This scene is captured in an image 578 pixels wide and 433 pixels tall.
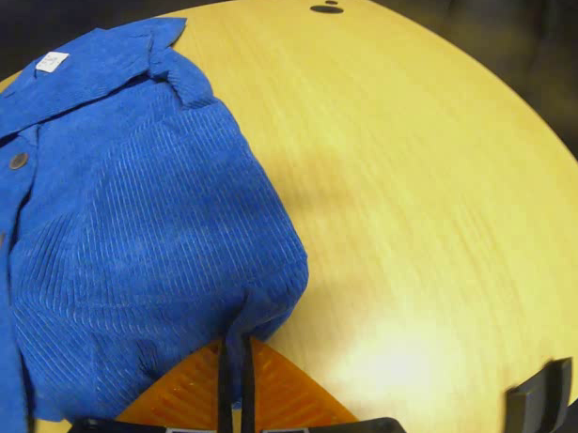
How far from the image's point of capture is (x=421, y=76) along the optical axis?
0.958 ft

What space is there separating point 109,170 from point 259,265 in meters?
0.146

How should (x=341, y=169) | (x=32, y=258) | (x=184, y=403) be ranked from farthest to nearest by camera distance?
(x=341, y=169) > (x=32, y=258) > (x=184, y=403)

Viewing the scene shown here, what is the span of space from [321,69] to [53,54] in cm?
46.8

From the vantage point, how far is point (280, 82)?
28.2cm

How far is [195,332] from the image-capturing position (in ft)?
0.465

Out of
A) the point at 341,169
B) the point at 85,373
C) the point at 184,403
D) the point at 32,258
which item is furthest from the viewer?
the point at 341,169

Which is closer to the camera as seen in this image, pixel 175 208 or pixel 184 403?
pixel 184 403

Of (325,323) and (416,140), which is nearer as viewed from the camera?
(325,323)

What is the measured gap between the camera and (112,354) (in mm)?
127

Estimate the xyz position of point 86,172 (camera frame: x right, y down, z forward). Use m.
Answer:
(-0.162, -0.044, 0.204)

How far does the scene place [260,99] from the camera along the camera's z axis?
267 millimetres

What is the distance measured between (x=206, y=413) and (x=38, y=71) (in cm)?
57.2

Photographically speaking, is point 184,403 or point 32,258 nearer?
point 184,403

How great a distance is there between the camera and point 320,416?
79 mm

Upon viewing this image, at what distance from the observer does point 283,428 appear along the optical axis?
2.79 inches

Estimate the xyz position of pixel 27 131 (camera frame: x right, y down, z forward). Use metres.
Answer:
(-0.290, -0.122, 0.237)

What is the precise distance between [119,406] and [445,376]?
0.192m

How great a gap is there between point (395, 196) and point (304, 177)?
6.8 cm

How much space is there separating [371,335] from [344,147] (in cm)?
15.5

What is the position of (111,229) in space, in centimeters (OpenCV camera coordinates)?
(-11.5, 0.9, 17.3)

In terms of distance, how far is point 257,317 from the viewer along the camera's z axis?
0.150 metres

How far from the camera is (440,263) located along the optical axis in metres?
0.182
